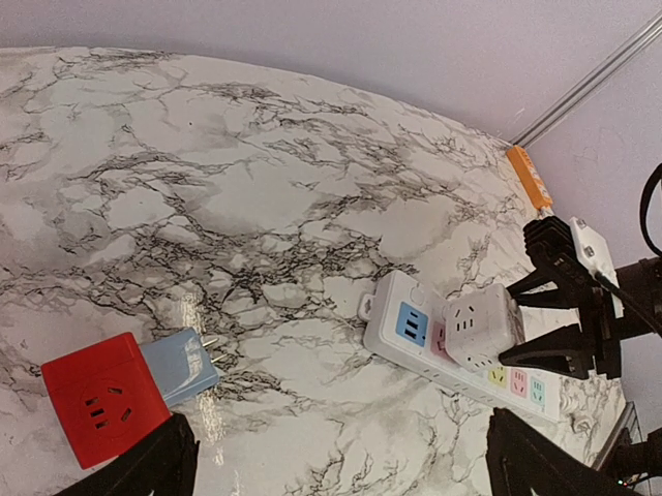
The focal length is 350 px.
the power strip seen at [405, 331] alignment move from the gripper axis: Right 0.058 m; down 0.097 m.
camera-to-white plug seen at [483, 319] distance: 0.264 m.
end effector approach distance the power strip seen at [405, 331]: 0.180 m.
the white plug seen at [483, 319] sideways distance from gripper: Right 0.117 m.
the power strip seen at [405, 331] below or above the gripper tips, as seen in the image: Above.
